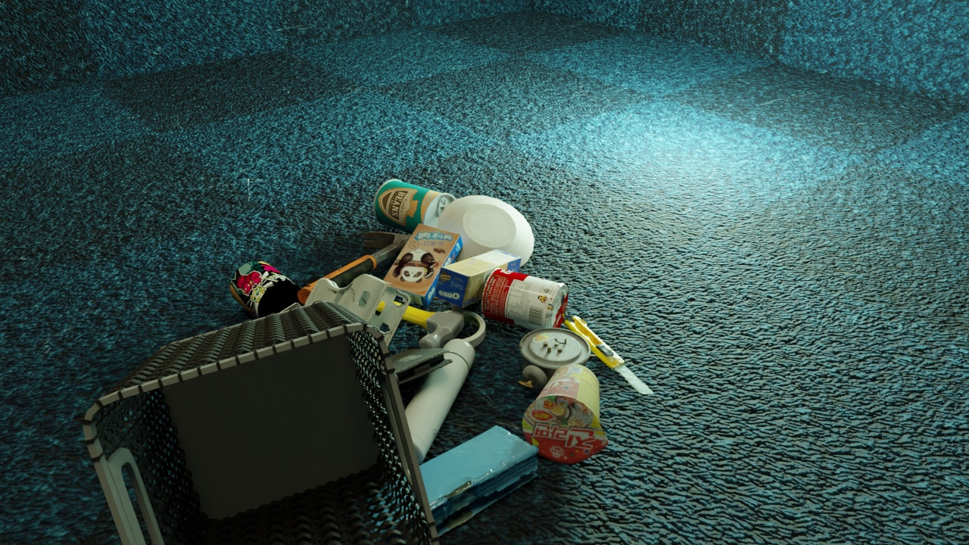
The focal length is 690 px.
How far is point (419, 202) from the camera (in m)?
1.335
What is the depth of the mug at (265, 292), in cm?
116.6
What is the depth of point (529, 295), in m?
1.080
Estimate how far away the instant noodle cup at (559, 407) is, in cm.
91.2
